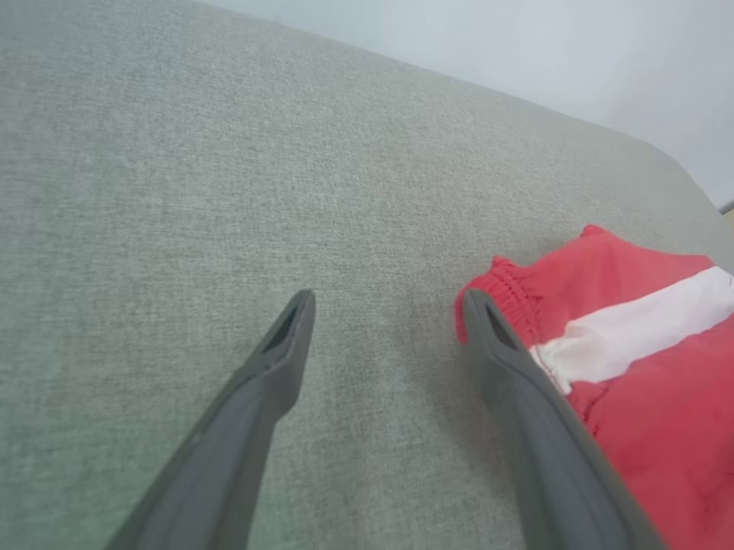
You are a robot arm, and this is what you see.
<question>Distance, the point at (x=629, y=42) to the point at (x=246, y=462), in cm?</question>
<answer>Approximately 74.4 cm</answer>
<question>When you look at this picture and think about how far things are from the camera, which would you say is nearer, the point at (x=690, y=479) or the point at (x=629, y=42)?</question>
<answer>The point at (x=690, y=479)</answer>
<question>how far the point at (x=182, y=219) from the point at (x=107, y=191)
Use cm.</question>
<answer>Approximately 2.8 cm</answer>
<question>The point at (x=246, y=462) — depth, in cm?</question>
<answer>Approximately 6.6 cm</answer>
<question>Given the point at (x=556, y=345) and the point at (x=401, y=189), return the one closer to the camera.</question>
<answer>The point at (x=556, y=345)</answer>
